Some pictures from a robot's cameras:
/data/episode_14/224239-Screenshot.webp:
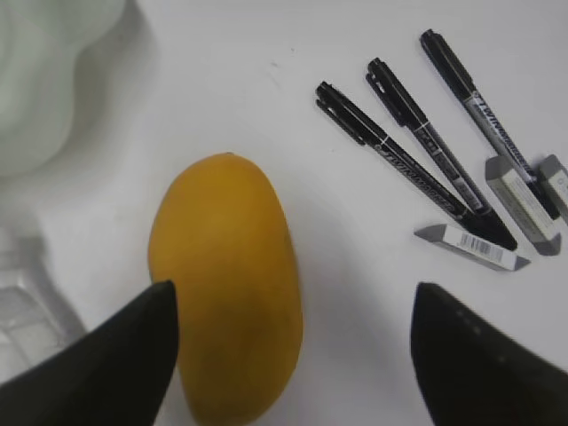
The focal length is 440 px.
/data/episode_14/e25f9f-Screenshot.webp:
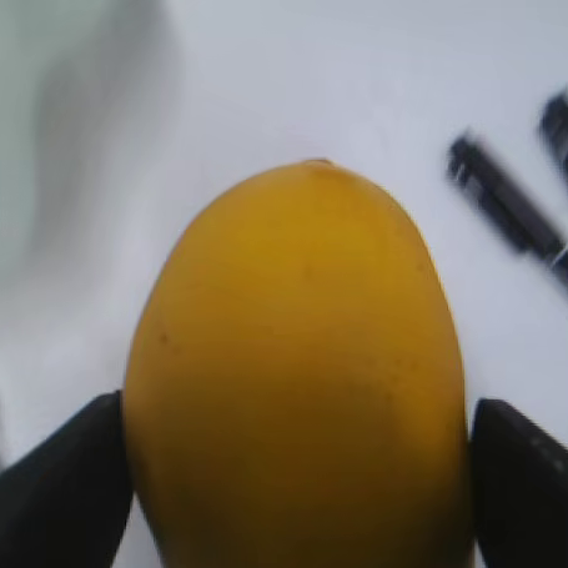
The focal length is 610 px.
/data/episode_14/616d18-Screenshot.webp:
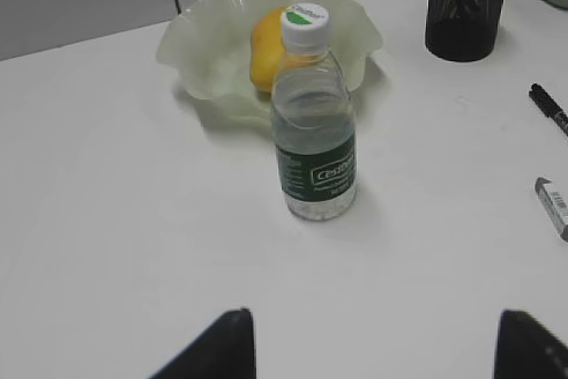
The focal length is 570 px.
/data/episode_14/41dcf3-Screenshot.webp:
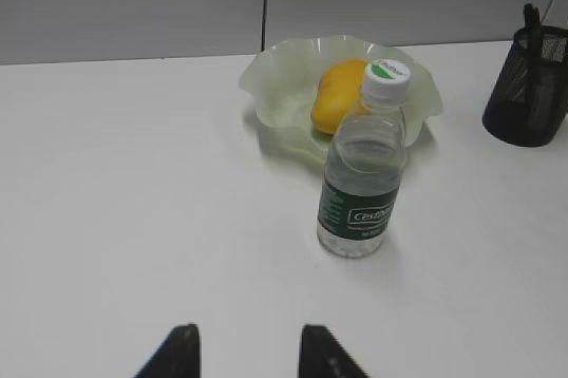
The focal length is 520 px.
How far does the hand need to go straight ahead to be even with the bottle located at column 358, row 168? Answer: 0.28 metres
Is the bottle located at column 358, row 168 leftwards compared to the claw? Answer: No
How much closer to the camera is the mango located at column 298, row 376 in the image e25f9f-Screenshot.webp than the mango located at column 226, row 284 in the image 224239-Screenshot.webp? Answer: 0.09 metres
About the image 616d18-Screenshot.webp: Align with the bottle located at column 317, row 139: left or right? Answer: Left
